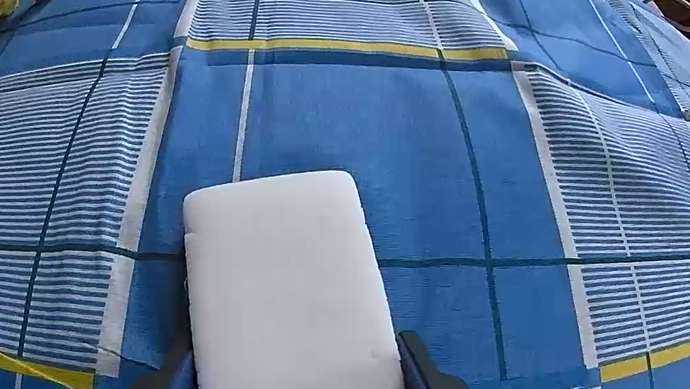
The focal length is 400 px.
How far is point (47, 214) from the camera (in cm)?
13.8
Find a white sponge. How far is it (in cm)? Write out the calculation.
Pixel: (287, 318)
Endpoints: (192, 353), (391, 319)
Apparent size = √((391 − 192)² + (353 − 319)²) = 202 px
Physical size ≈ 5.5 cm
Depth = focal length × physical size ÷ apparent size = 400 × 5.5 ÷ 202 = 10.9 cm
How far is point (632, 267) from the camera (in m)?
0.130
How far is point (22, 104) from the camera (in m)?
0.165
